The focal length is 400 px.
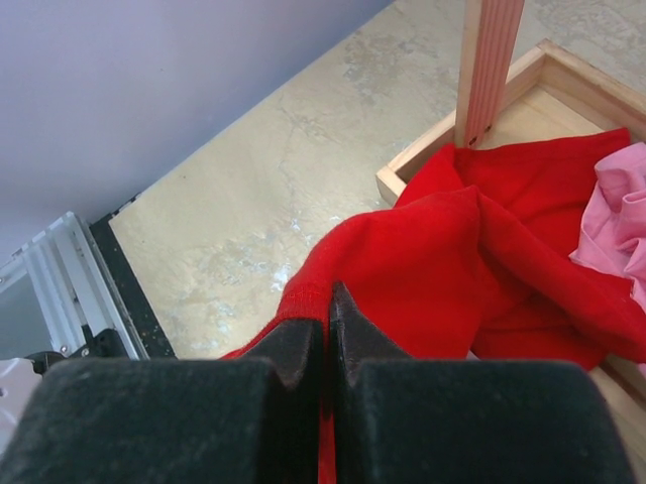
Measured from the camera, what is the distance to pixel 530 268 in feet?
0.919

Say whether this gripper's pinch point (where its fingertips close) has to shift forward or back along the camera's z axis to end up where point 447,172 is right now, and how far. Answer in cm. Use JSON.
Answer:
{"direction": "forward", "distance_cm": 22.3}

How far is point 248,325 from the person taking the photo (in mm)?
438

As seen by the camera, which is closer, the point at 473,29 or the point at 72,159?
the point at 473,29

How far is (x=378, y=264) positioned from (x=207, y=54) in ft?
1.505

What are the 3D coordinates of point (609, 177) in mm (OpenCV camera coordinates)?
(252, -63, 354)

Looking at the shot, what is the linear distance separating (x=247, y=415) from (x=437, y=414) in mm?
15

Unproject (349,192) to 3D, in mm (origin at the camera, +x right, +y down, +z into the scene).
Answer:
(23, -65, 467)

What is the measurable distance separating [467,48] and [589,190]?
196mm

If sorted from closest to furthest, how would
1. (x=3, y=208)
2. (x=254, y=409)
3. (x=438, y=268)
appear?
(x=254, y=409) < (x=438, y=268) < (x=3, y=208)

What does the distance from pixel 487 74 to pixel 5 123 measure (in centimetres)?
49.4

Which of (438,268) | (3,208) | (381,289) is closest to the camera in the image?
(381,289)

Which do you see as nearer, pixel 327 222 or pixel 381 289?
pixel 381 289

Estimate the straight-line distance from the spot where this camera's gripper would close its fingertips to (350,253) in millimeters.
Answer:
16

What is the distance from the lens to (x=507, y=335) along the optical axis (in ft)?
1.071

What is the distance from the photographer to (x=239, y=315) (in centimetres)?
44.5

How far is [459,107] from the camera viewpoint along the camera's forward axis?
36.1 cm

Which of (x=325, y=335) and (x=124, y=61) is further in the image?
(x=124, y=61)

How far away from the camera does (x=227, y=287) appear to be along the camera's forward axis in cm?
46.1

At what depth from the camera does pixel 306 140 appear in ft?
1.670

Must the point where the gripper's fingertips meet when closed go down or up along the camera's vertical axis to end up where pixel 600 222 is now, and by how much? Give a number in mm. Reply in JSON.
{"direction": "up", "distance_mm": 38}

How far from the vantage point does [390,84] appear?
51.0 cm

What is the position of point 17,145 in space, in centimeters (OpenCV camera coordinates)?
(-35.7, -11.7, 44.8)

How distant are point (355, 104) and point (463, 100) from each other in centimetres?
19.3

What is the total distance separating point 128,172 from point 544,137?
53.1 centimetres

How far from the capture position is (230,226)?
490 mm

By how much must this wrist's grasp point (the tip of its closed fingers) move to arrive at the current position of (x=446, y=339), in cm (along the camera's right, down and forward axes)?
(6.1, 3.1, 5.4)
